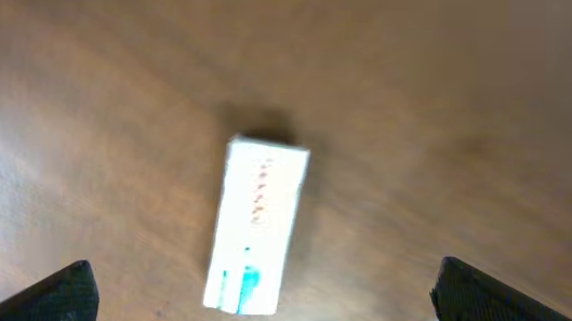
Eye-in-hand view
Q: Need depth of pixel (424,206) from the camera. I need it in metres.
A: about 0.28 metres
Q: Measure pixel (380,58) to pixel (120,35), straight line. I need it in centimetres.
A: about 19 centimetres
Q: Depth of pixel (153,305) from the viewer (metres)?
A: about 0.27 metres
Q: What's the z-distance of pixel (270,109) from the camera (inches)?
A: about 10 inches
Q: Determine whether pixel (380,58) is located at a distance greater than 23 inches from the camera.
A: no
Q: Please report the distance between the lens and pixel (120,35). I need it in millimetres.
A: about 234 millimetres
